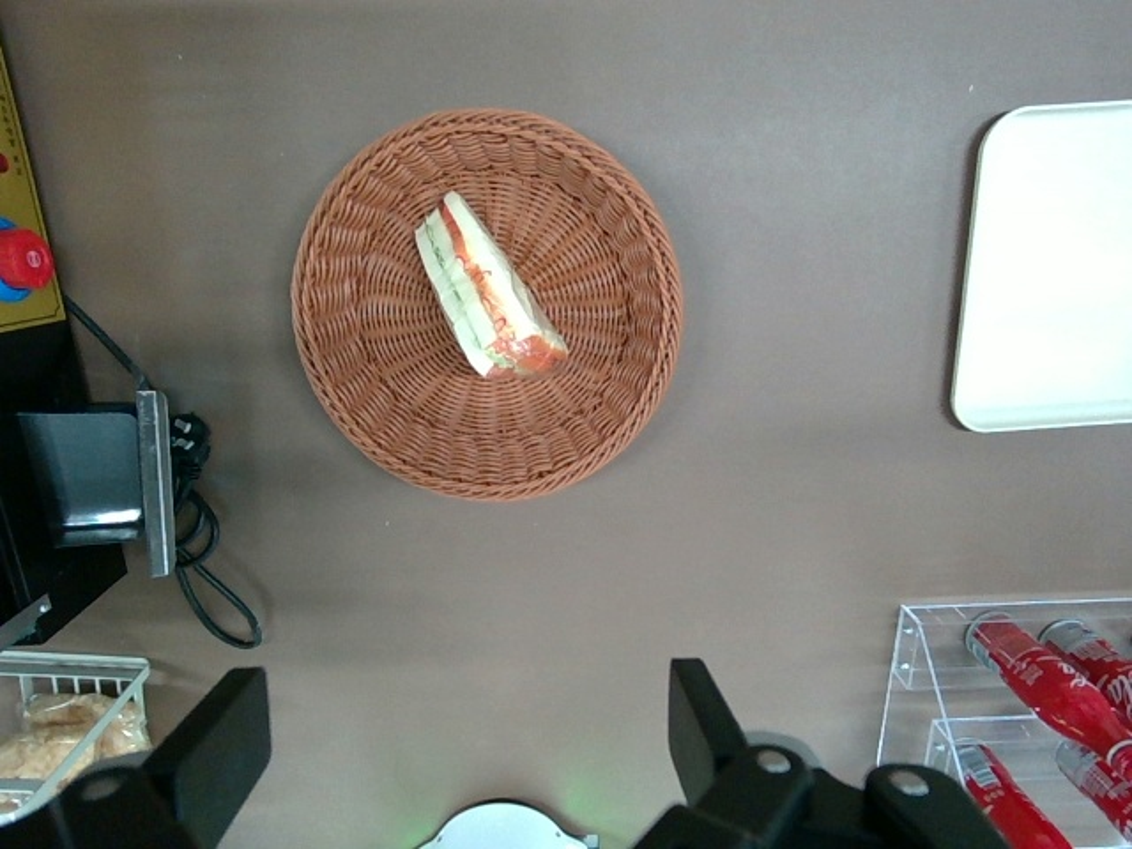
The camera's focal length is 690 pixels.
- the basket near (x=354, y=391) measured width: 29.2 centimeters
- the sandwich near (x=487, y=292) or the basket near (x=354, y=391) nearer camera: the sandwich
